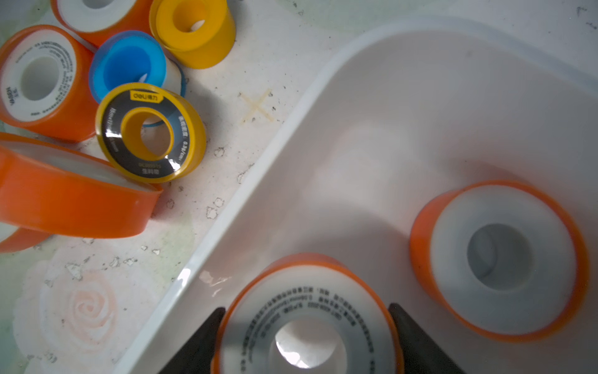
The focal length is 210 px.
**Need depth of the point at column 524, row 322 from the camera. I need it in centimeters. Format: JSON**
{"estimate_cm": 9.8}

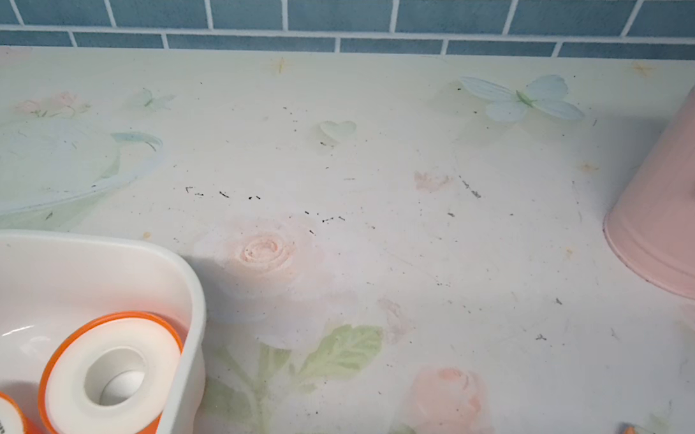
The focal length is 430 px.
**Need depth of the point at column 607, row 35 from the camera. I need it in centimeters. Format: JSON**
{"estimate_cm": 56.6}

